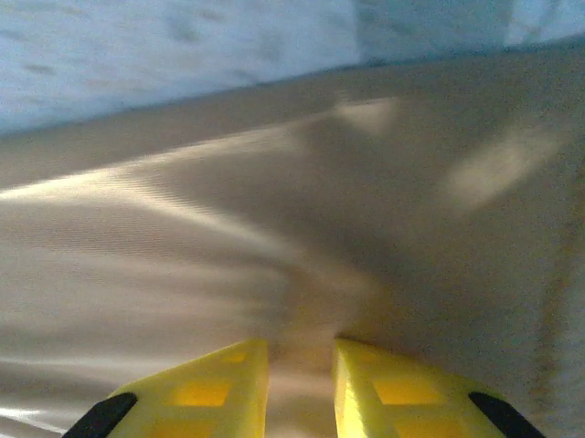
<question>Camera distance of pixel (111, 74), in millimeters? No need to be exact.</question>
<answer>~70 millimeters</answer>
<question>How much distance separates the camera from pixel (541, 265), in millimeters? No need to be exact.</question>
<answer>~69 millimeters</answer>
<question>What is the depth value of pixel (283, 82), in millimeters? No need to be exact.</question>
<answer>~62 millimeters</answer>
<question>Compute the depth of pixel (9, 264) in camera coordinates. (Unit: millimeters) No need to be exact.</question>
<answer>~115 millimeters</answer>
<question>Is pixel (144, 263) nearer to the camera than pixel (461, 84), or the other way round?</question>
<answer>pixel (461, 84)</answer>
